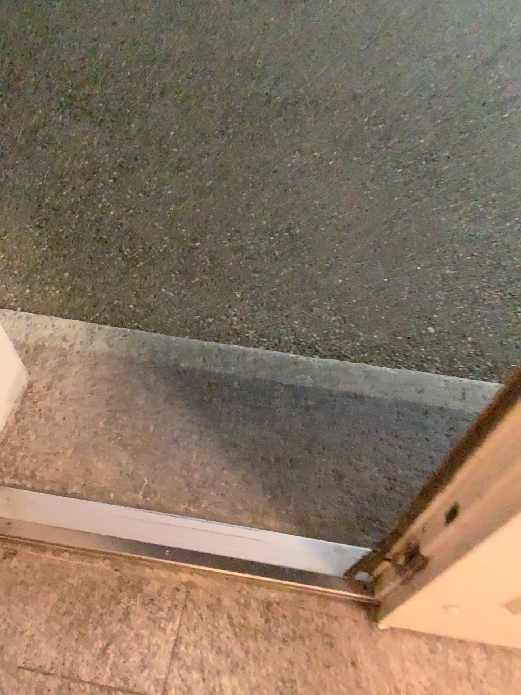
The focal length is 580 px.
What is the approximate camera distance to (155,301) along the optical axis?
1.74m

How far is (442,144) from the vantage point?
231cm

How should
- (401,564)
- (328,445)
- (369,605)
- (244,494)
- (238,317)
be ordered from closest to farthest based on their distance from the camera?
(401,564) → (369,605) → (244,494) → (328,445) → (238,317)

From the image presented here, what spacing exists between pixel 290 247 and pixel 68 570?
1.18 m

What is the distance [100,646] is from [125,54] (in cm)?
230

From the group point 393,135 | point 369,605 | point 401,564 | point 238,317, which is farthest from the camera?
point 393,135

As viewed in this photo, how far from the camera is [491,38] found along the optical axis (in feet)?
9.32

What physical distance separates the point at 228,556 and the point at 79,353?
2.11 feet

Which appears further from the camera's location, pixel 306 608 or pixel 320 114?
pixel 320 114

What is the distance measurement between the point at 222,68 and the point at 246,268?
1162 millimetres

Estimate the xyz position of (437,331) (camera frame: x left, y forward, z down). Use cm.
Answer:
(-53, 174, -3)

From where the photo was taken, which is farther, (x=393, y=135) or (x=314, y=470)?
(x=393, y=135)

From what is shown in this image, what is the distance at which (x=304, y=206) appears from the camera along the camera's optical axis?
79.7 inches

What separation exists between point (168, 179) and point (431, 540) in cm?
162

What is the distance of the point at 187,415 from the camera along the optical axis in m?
1.37

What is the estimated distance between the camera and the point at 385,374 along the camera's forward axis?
148 centimetres

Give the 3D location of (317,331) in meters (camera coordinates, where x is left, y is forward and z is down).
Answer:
(-0.17, 1.72, -0.03)

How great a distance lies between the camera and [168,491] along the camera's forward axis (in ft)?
4.11

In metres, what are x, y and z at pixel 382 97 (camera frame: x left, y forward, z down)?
(-0.53, 2.46, -1.03)

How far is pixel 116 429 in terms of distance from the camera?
52.8 inches

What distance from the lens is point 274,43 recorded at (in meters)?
2.64

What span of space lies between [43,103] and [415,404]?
184cm

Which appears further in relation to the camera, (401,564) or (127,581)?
(127,581)
